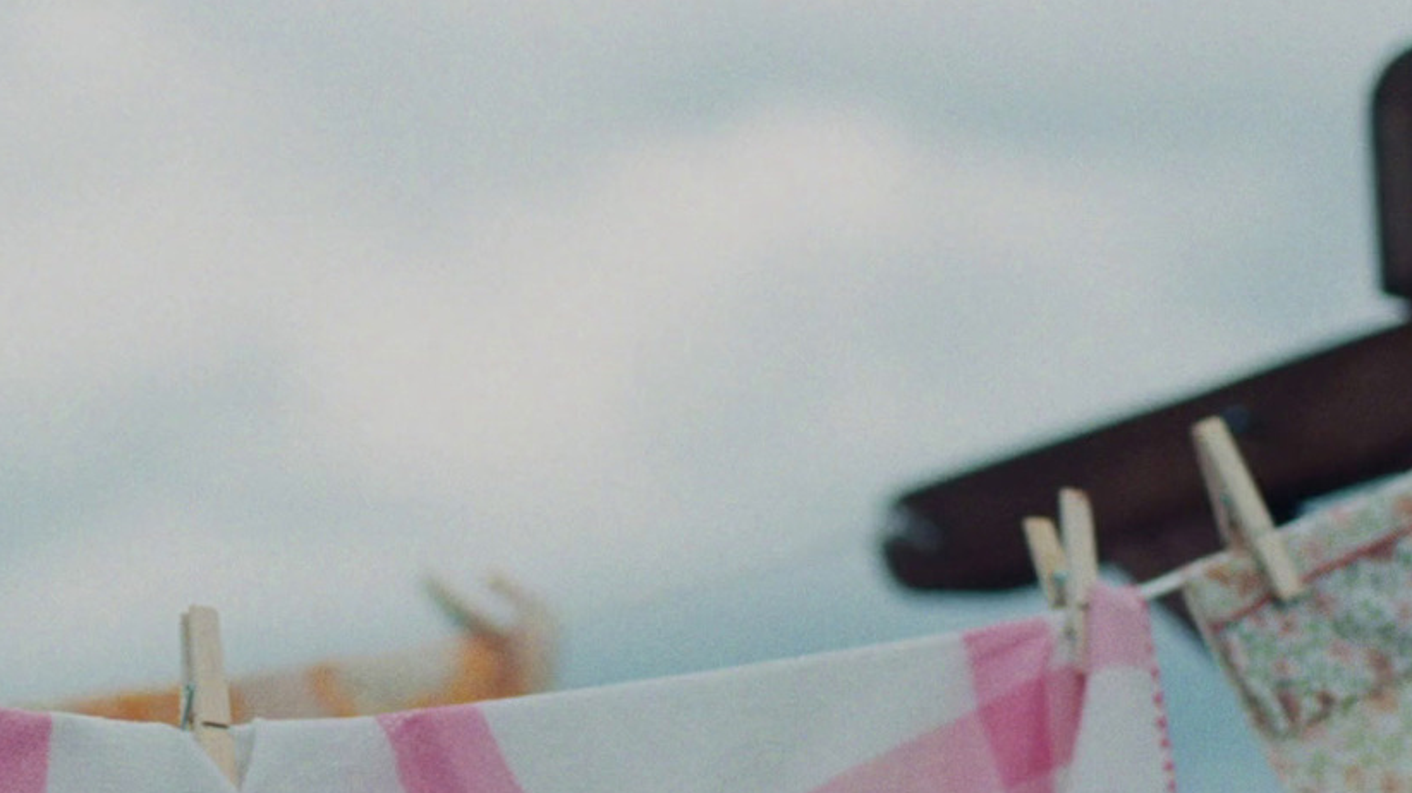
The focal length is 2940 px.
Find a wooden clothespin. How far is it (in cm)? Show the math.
Location: (1242, 508)
Opposite edges: (1199, 423), (1289, 598)
Apparent size = sqrt((1289 - 1199)^2 + (598 - 423)^2) = 197 px
Physical size ≈ 7.0 cm
Depth = focal length * physical size / apparent size = 2940 * 7.0 / 197 = 104.5 cm
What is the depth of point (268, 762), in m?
0.92
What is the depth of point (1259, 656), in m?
1.04
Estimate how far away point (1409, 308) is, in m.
1.34
